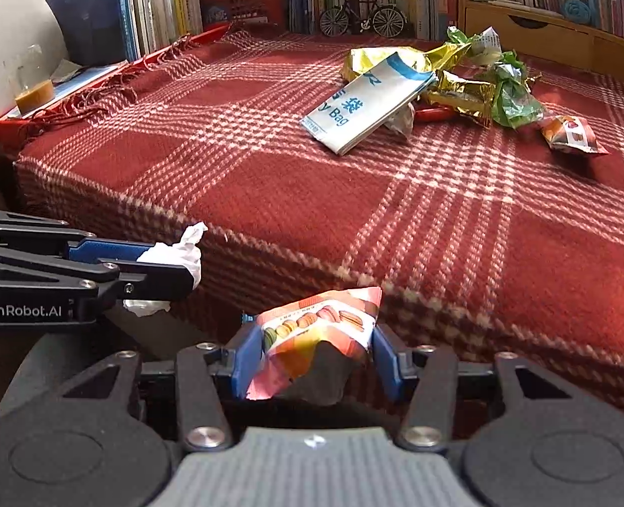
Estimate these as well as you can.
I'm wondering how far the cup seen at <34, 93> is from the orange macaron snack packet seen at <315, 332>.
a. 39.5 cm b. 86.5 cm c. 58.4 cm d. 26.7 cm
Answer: c.
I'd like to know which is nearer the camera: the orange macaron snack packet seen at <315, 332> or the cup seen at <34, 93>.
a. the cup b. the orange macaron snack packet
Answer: b.
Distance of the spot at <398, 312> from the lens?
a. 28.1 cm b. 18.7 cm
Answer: b.
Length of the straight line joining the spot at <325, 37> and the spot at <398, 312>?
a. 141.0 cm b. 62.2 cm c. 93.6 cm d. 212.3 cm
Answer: b.
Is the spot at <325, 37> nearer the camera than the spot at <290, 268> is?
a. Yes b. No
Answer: b.
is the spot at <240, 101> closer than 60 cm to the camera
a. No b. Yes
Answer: b.
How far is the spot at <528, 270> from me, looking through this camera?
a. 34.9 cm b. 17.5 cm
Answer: b.
